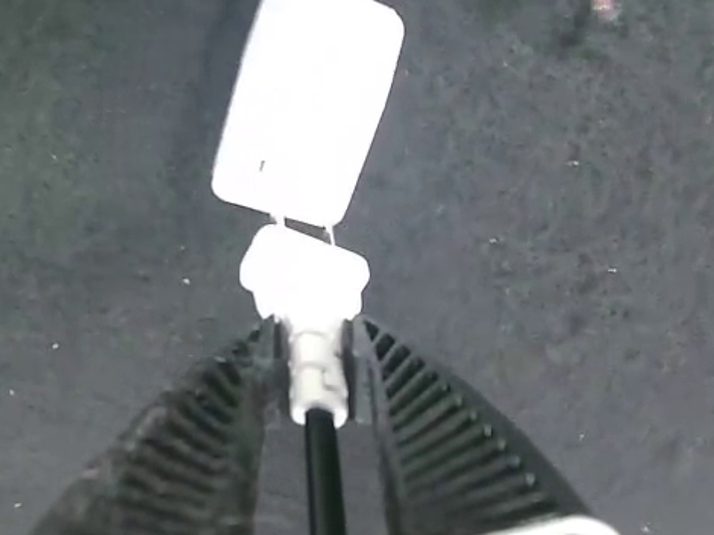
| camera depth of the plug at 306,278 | 5.5 inches |
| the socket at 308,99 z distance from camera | 5.7 inches |
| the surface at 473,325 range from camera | 7.9 inches |
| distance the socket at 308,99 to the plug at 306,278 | 1.5 inches |
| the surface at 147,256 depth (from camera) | 7.0 inches |
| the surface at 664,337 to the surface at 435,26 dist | 4.8 inches |
